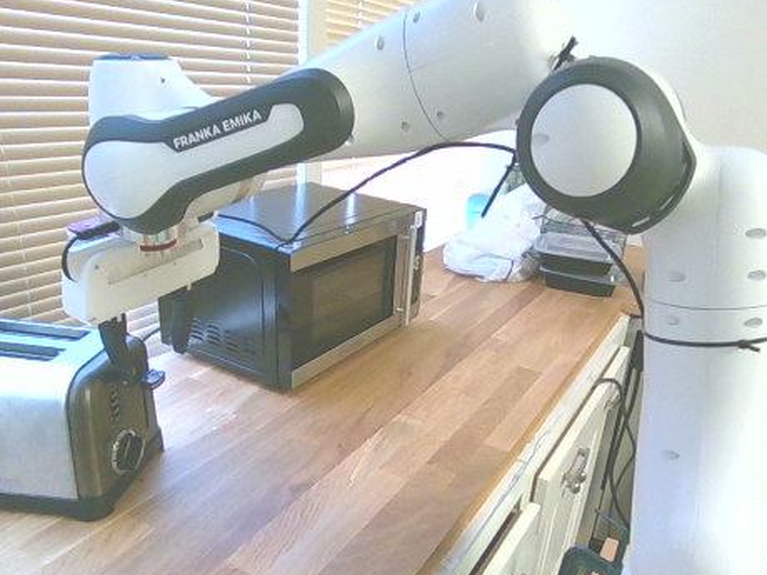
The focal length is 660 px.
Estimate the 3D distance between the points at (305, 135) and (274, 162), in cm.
3.6
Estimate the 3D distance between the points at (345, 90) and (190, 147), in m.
0.14
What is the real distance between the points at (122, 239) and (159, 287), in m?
0.08
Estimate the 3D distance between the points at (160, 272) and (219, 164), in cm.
26.7
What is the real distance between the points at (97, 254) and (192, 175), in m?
0.19
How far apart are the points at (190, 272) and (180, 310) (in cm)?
5.4
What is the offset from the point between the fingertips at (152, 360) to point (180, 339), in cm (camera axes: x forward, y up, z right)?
2.3, 2.8, 2.5
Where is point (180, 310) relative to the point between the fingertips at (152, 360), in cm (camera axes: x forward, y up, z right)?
0.2, 6.2, 3.4
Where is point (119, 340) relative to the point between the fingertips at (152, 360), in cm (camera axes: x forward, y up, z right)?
-8.0, 2.1, -0.1
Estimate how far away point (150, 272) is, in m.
0.73
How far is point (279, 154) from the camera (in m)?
0.51
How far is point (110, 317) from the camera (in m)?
0.71
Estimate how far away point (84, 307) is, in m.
0.67
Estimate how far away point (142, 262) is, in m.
0.72
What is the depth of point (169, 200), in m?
0.55
